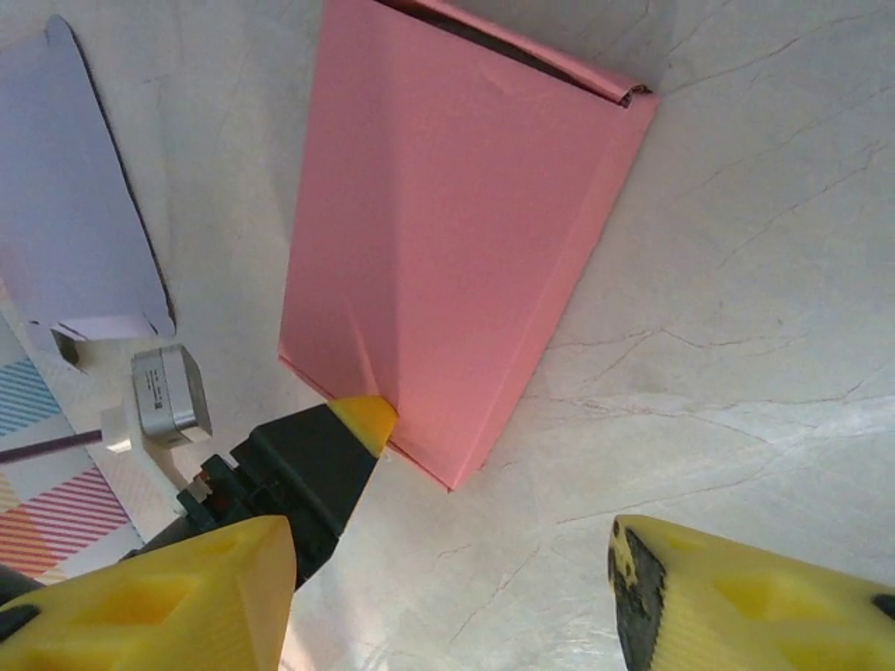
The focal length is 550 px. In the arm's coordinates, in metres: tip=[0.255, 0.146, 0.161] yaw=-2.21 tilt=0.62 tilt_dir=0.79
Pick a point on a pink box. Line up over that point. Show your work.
Pink box: pixel (467, 161)
Going straight down, the gripper lands at: (677, 306)
Offset right in the picture ≈ -0.072 m
Offset up in the picture ≈ 0.052 m
Picture right, in the arm's axes = (cos(yaw), sin(yaw)) = (cos(-2.21), sin(-2.21)) = (-0.597, -0.803)
Picture up, in the arm's axes = (-sin(yaw), cos(yaw)) = (0.803, -0.597)
Move = offset right × picture right + offset up × picture up = -0.072 × (-0.597, -0.803) + 0.052 × (0.803, -0.597) = (0.085, 0.027) m
New position = tip + move = (0.255, 0.146) + (0.085, 0.027) = (0.340, 0.173) m
Distance to move = √(0.085² + 0.027²) = 0.089 m
Lined up before moving (within 0.02 m)? 0.089 ≥ 0.02, so no
